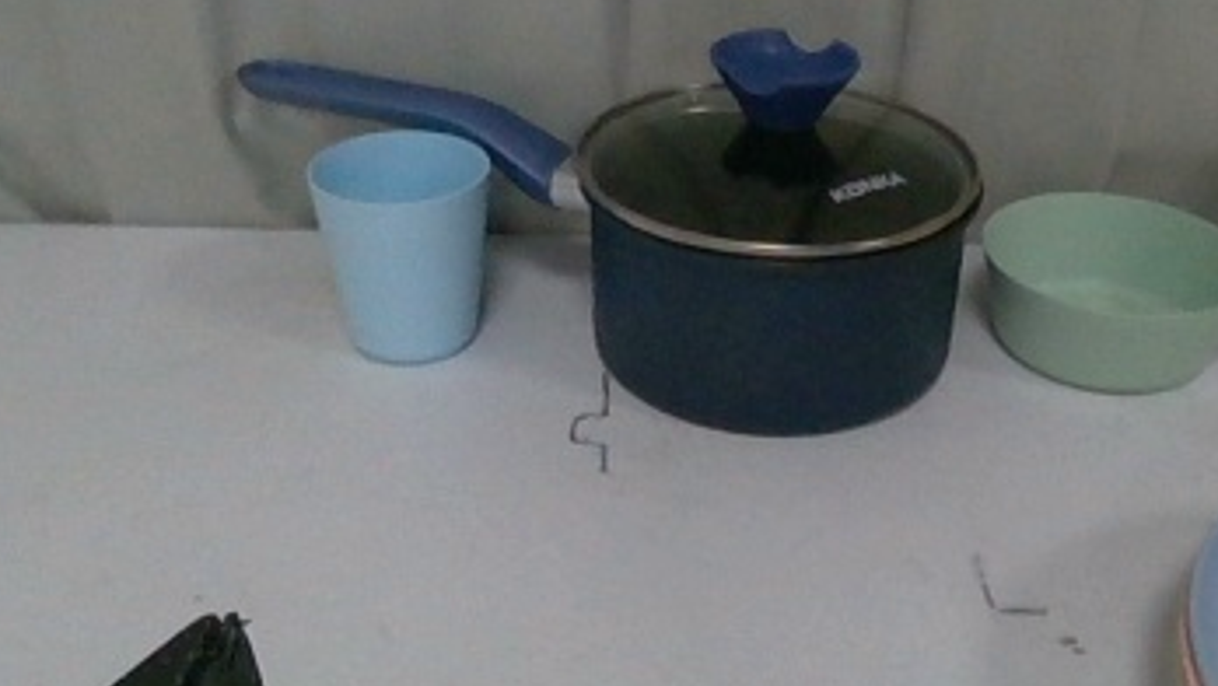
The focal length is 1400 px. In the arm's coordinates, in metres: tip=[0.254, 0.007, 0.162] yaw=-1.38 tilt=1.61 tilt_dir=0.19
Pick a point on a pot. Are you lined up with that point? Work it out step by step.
Pot: at (778, 211)
Where the gripper would land, going straight down: below the image
Error right in the image ≈ 0.041 m
Error up in the image ≈ 0.423 m
Image right, in the arm's axes = (cos(yaw), sin(yaw)) = (cos(-1.38), sin(-1.38)) = (0.190, -0.982)
Image up, in the arm's axes = (-sin(yaw), cos(yaw)) = (0.982, 0.190)
Move = error right × image right + error up × image up = 0.041 × (0.190, -0.982) + 0.423 × (0.982, 0.190) = (0.423, 0.040) m
Goal = tip + move = (0.254, 0.007) + (0.423, 0.040) = (0.677, 0.047) m
Distance to move = √(0.423² + 0.040²) = 0.425 m
Lined up (within 0.02 m)? 0.425 ≥ 0.02, so no
